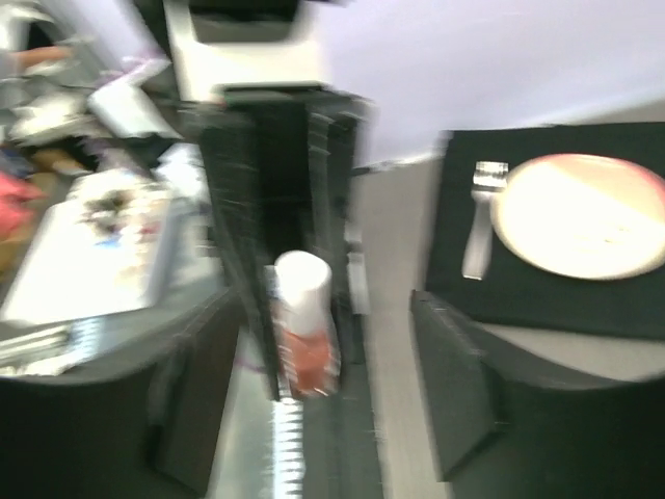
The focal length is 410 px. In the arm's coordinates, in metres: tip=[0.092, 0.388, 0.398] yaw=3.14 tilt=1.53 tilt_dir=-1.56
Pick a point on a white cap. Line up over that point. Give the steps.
White cap: at (303, 274)
Going straight down, the gripper lands at: (326, 298)
Offset right in the picture ≈ -0.003 m
Offset up in the picture ≈ 0.000 m
Picture right, in the arm's axes = (cos(yaw), sin(yaw)) = (cos(3.14), sin(3.14)) = (-1.000, 0.002)
Picture up, in the arm's axes = (-sin(yaw), cos(yaw)) = (-0.002, -1.000)
Move = offset right × picture right + offset up × picture up = -0.003 × (-1.000, 0.002) + 0.000 × (-0.002, -1.000) = (0.003, 0.000) m
Goal = tip + move = (0.092, 0.388) + (0.003, 0.000) = (0.095, 0.388) m
Distance to move = √(0.003² + 0.000²) = 0.003 m
Lined up before moving (within 0.02 m)? 0.003 < 0.02, so yes
